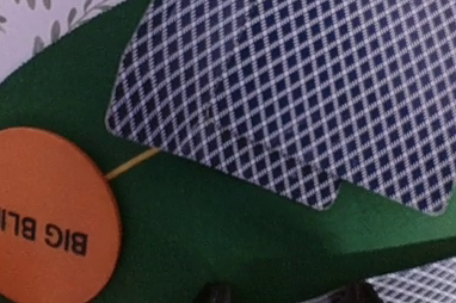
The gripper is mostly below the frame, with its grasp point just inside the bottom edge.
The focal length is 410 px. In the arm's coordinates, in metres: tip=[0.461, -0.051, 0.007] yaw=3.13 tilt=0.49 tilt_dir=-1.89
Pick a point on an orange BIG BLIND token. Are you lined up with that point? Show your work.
Orange BIG BLIND token: at (36, 216)
Spot straight below the gripper: (286, 294)
Gap right in the image ≈ -0.062 m
Gap up in the image ≈ 0.022 m
Image right, in the arm's axes = (cos(yaw), sin(yaw)) = (cos(3.13), sin(3.13)) = (-1.000, 0.012)
Image up, in the arm's axes = (-sin(yaw), cos(yaw)) = (-0.012, -1.000)
Move = gap right × image right + gap up × image up = -0.062 × (-1.000, 0.012) + 0.022 × (-0.012, -1.000) = (0.062, -0.023) m
Goal = tip + move = (0.461, -0.051) + (0.062, -0.023) = (0.523, -0.074) m
Length of the move = √(0.062² + (-0.023)²) = 0.066 m
Lined up (within 0.02 m)? 0.066 ≥ 0.02, so no
